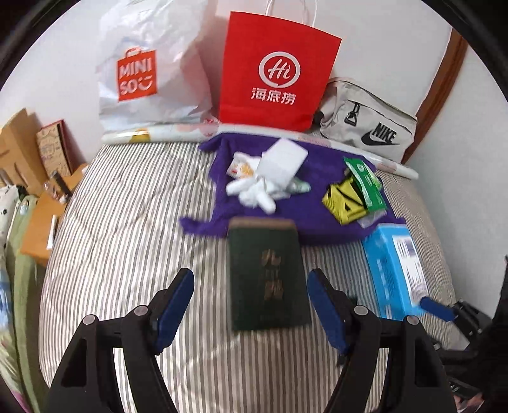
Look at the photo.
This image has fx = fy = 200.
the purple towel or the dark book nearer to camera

The dark book.

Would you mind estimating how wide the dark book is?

3.0 inches.

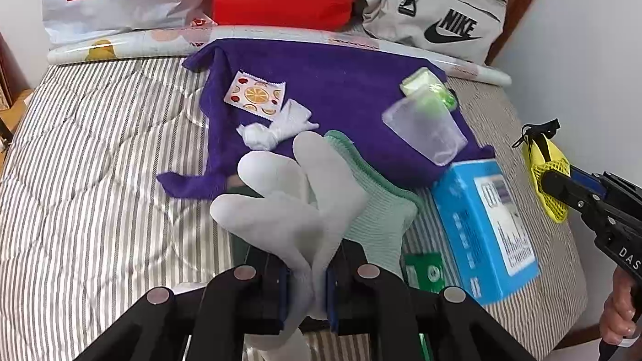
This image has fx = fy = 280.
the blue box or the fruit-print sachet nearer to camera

The blue box.

